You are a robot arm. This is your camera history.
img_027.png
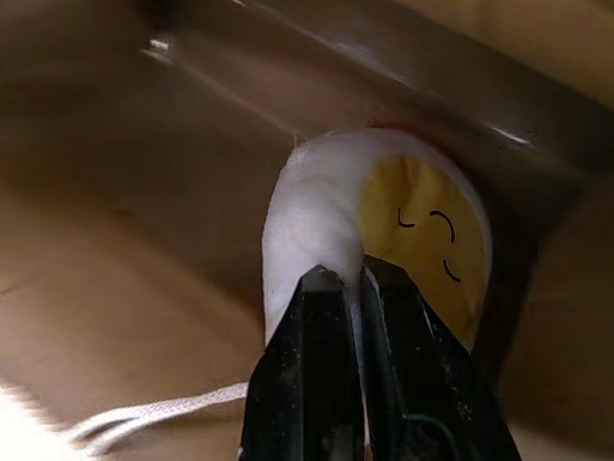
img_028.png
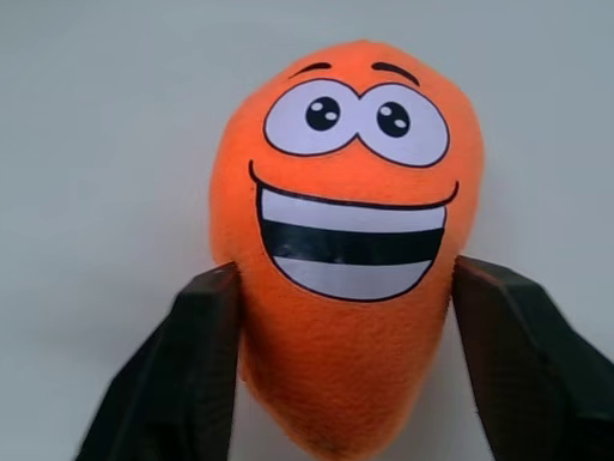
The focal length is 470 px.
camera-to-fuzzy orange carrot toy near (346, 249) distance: 3.6 inches
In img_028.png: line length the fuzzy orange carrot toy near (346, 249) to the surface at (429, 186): 0.9 inches
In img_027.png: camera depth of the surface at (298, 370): 2.6 inches
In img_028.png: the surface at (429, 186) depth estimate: 3.8 inches
